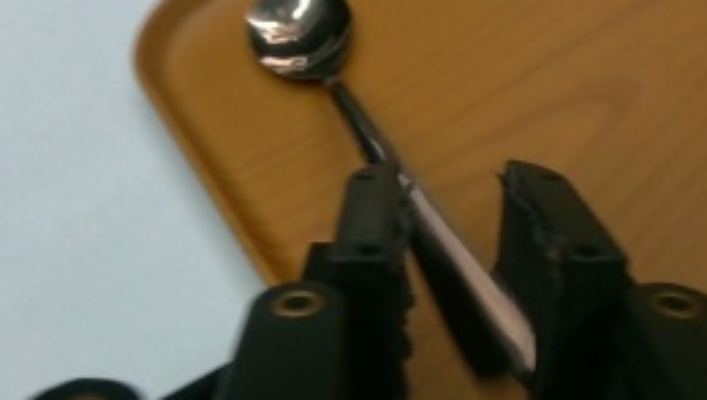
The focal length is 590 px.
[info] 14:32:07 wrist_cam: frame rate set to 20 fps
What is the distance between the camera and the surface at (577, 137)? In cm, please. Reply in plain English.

Maybe 16.1 cm.

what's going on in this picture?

a black two-fingered gripper is reaching over a shiny metal spoon lying on a wood-grain tray.

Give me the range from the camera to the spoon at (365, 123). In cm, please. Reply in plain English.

Maybe 17.8 cm.

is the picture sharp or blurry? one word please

blurry

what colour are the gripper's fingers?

black

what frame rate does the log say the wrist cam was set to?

the log says it was set to 20 fps.

